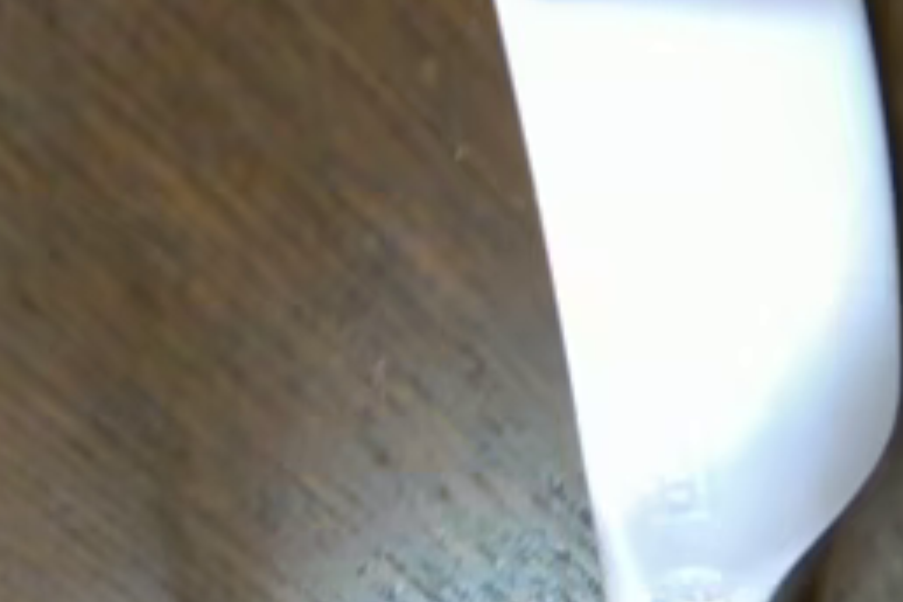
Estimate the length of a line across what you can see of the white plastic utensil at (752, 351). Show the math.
Real span ≈ 2.3 cm
Opposite edges: (572, 380), (900, 328)
Apparent span = sqrt((900 - 572)^2 + (380 - 328)^2) = 332 px
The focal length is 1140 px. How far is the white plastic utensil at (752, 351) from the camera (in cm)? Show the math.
Distance = focal length * real span / apparent span = 1140 * 2.3 / 332 = 7.9 cm
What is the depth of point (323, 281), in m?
0.079
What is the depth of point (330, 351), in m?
0.082
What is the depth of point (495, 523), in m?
0.090
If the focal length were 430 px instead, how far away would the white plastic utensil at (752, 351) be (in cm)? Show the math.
Distance = focal length * real span / apparent span = 430 * 2.3 / 332 = 3.0 cm
